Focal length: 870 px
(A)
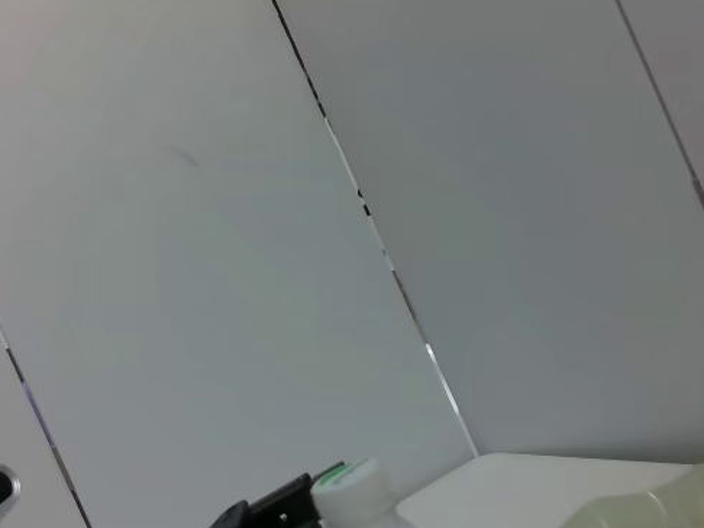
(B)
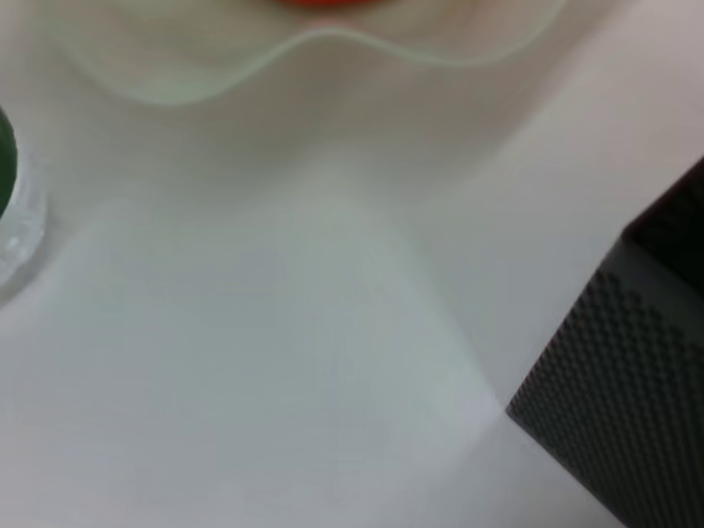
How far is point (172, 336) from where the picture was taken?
Around 216 mm.

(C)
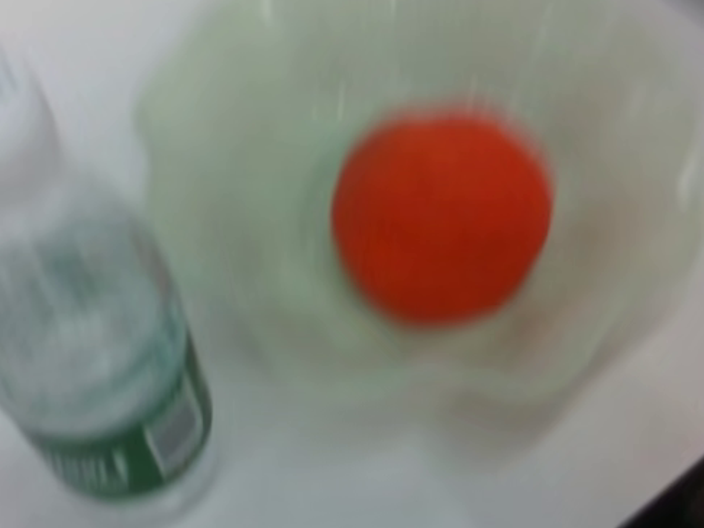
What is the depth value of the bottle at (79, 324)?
That's 222 mm.

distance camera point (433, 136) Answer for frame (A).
858 mm.

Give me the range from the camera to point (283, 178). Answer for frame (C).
Approximately 383 mm.

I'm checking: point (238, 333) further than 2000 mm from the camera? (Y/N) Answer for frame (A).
N.

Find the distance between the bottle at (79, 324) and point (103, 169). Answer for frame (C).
190 mm or so.

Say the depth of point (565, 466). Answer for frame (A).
Its depth is about 835 mm.

